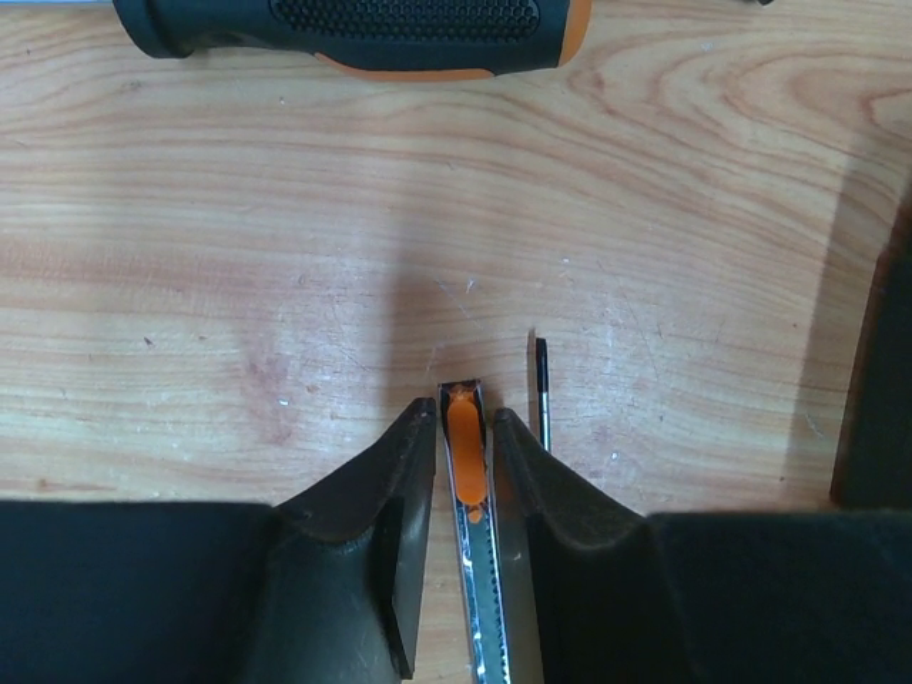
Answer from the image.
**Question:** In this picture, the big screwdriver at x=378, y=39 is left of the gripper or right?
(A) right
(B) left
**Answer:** B

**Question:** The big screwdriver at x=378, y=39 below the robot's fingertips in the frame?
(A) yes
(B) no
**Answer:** B

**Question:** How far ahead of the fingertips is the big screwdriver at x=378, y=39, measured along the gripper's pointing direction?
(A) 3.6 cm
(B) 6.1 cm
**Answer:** A

